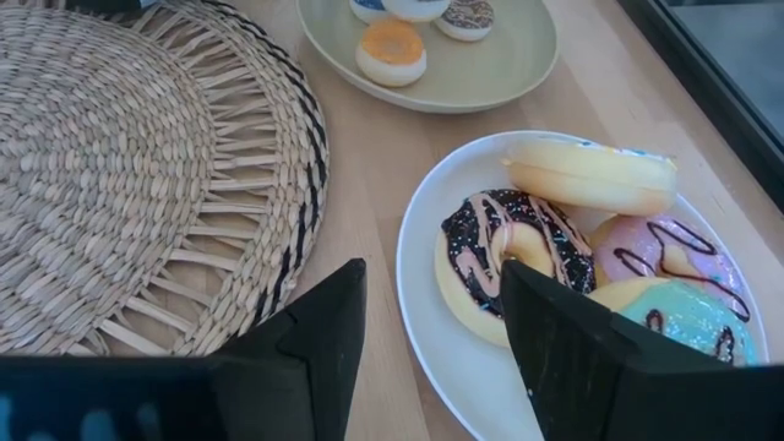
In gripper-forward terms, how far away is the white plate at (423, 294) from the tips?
3.0 in
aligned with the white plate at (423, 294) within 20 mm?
no
